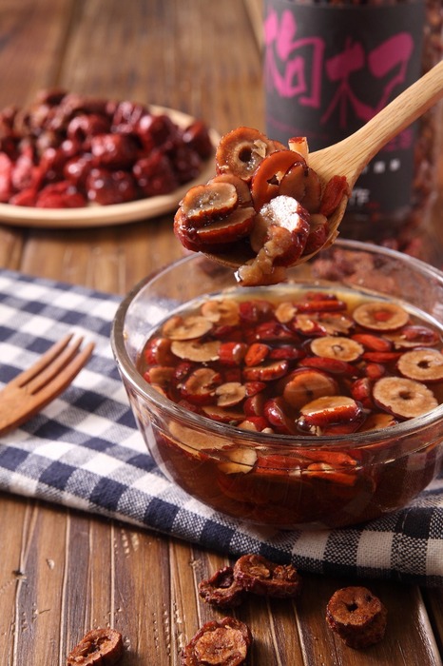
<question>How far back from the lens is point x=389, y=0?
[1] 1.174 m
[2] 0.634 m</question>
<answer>2</answer>
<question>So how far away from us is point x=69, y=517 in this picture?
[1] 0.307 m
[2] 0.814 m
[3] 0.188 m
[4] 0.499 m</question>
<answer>4</answer>
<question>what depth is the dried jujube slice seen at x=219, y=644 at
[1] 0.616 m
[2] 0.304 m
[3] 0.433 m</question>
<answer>3</answer>
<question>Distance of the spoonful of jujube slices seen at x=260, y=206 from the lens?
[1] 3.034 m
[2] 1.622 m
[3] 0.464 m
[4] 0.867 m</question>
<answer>3</answer>
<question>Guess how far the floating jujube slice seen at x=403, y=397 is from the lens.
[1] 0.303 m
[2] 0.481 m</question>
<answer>2</answer>
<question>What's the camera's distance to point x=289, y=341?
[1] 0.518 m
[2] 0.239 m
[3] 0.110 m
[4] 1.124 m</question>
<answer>1</answer>
